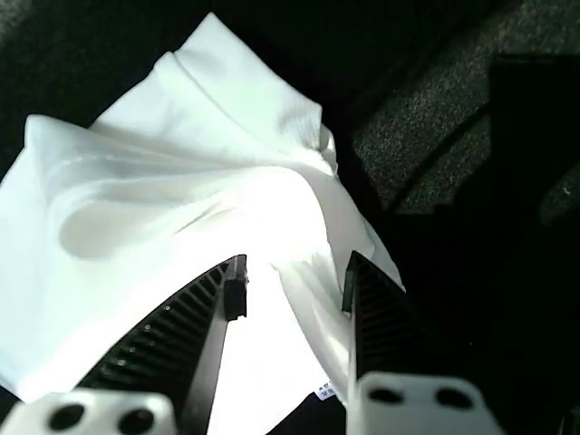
closer to camera (the spot at pixel (378,365) vs the spot at pixel (370,77))	spot at pixel (378,365)
camera depth of the spot at pixel (460,154) (inches)	6
the spot at pixel (446,14) depth from viewpoint (inches)	5
real distance the spot at pixel (478,144) to the spot at pixel (378,365) (inches)	4
